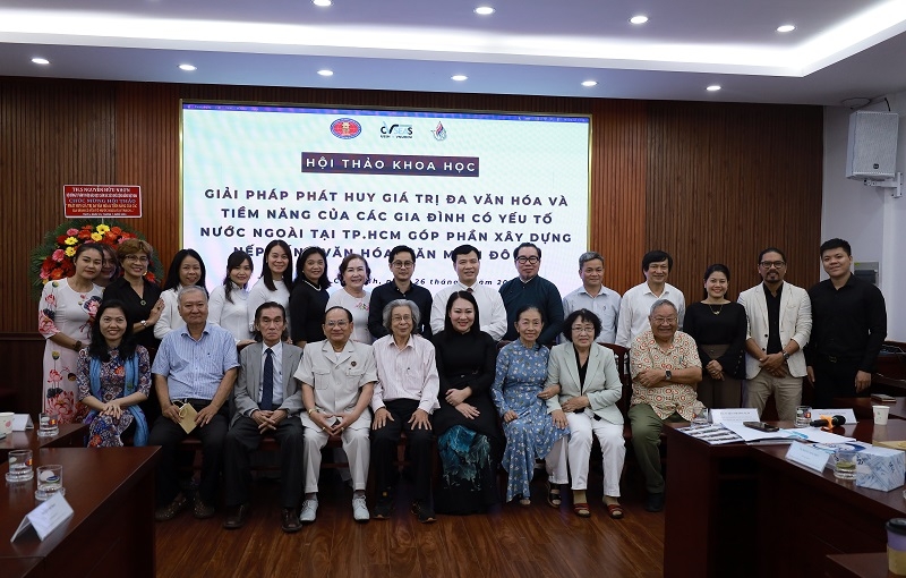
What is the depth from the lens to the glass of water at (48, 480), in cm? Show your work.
Edges: (45, 465), (45, 500)
Actual span across the view ≈ 10.9 cm
Apparent span = 500 − 465 = 35 px
Focal length ≈ 660 px
Depth = focal length × actual span ÷ apparent span = 660 × 10.9 ÷ 35 = 205.5 cm
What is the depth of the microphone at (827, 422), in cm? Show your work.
Edges: (810, 421), (846, 421)
Actual span across the view ≈ 16.3 cm
Apparent span = 846 − 810 = 36 px
Depth = focal length × actual span ÷ apparent span = 660 × 16.3 ÷ 36 = 298.8 cm
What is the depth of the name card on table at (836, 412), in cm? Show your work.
Edges: (811, 416), (855, 416)
Actual span across the view ≈ 20.8 cm
Apparent span = 855 − 811 = 44 px
Depth = focal length × actual span ÷ apparent span = 660 × 20.8 ÷ 44 = 312.0 cm
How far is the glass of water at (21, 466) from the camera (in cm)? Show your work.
Edges: (19, 449), (19, 483)
Actual span across the view ≈ 11.0 cm
Apparent span = 483 − 449 = 34 px
Depth = focal length × actual span ÷ apparent span = 660 × 11.0 ÷ 34 = 213.5 cm
